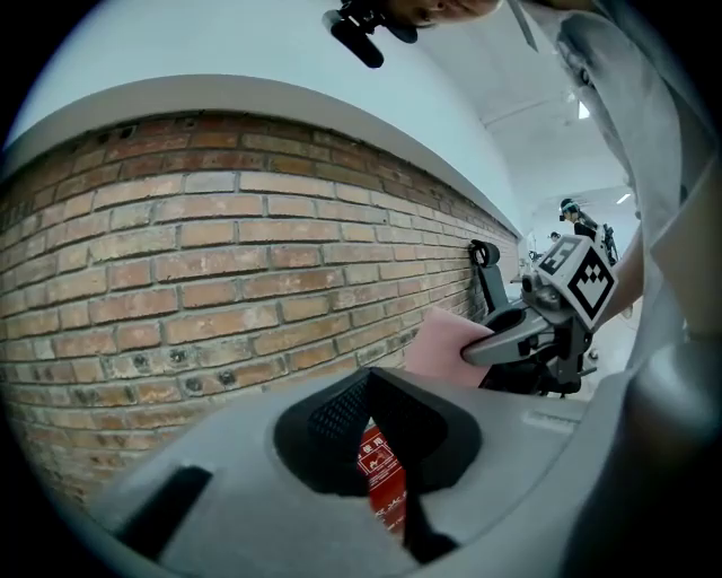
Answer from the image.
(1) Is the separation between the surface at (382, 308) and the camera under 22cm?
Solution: No
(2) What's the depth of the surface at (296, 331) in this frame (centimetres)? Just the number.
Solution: 36
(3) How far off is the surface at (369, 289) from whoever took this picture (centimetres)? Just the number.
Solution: 48
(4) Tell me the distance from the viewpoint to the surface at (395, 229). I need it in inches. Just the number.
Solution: 21
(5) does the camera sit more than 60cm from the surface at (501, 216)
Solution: Yes
